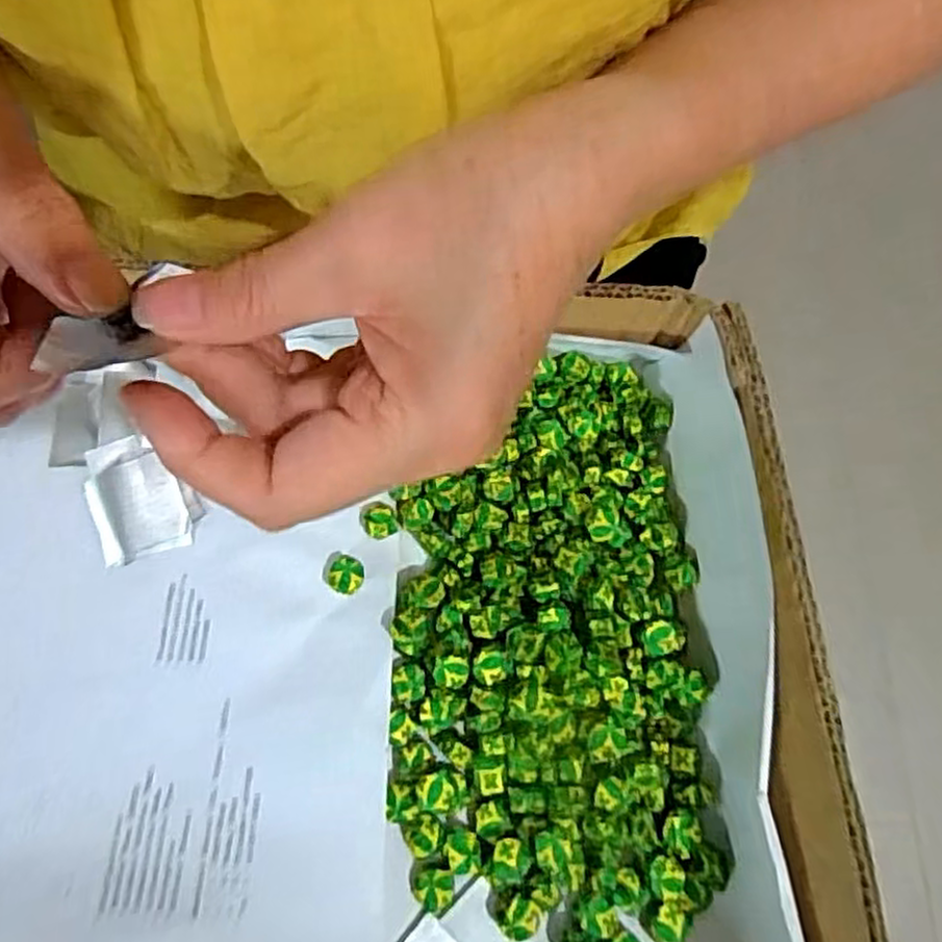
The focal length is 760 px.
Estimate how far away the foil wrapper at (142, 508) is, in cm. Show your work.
Opposite edges: (123, 437), (158, 553)
Real size ≈ 4.7 cm
Size in pixels = √((158 - 123)² + (553 - 437)²) = 121 px
Depth = focal length · real size / size in pixels = 760 · 4.7 / 121 = 29.5 cm
